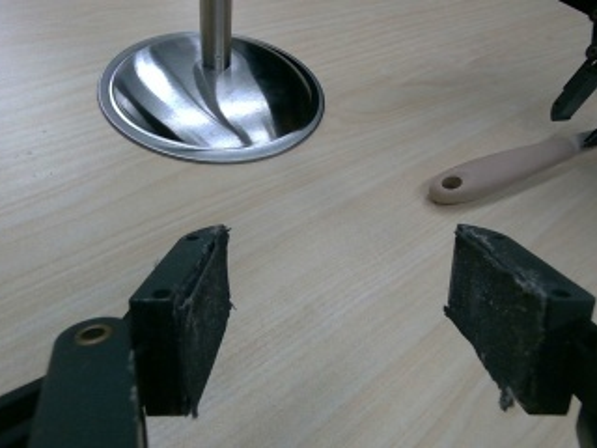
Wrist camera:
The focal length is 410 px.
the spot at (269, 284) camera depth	186 mm
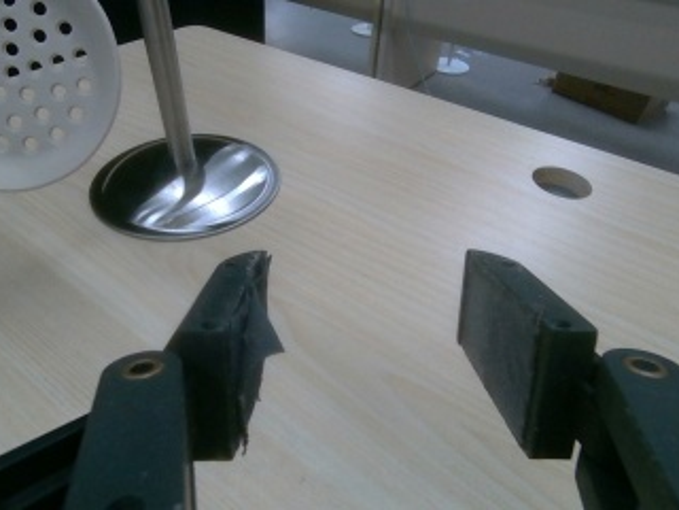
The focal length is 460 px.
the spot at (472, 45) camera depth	1525 mm
